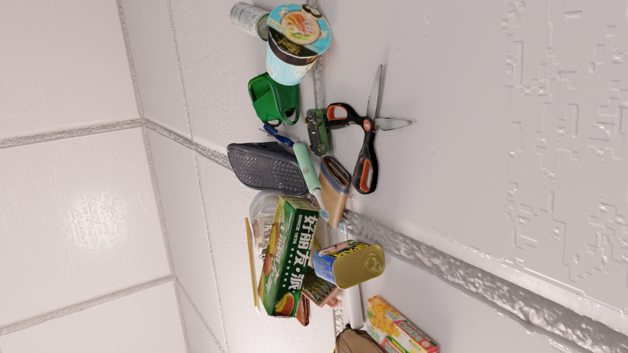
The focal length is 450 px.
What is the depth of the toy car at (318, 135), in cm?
84.5
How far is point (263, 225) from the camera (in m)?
1.06
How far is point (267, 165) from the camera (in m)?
0.99
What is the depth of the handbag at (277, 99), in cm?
94.8
